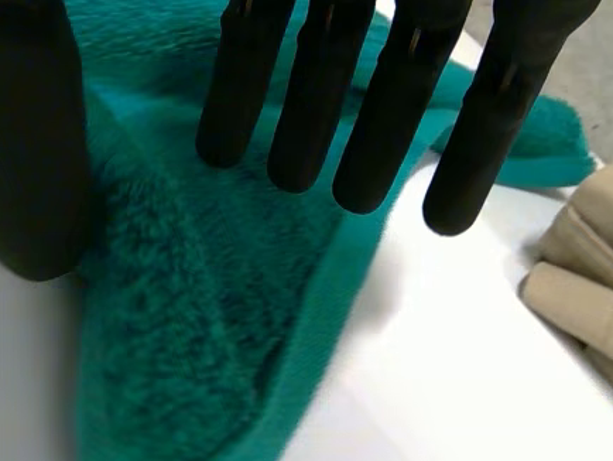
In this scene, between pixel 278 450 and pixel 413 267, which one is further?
pixel 413 267

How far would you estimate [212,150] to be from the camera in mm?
141

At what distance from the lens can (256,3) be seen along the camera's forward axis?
12.5 cm

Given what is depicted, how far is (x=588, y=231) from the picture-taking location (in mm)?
238

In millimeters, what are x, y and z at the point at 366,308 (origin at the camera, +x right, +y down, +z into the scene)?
(18, 24, 170)

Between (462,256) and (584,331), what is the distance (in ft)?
0.178

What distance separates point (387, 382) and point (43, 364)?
9.1 centimetres

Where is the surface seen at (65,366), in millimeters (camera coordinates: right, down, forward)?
(-46, 26, 101)

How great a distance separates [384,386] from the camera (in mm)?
151

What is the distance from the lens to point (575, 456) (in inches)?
7.26

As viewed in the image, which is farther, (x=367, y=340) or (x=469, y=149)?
(x=367, y=340)

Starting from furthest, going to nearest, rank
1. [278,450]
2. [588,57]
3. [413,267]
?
[588,57]
[413,267]
[278,450]

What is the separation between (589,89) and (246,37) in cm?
55.0

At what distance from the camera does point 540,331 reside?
0.228 m

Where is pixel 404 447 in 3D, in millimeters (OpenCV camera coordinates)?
(25, 55, 141)

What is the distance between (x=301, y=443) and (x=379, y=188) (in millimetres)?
61

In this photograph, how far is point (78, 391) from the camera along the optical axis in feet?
0.325

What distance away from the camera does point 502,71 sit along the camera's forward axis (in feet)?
0.381

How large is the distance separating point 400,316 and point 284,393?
0.069m

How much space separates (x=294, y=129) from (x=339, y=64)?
18mm

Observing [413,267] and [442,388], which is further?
[413,267]

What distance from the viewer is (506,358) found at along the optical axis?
0.199m

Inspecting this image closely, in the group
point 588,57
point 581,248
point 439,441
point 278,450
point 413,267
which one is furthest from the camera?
point 588,57
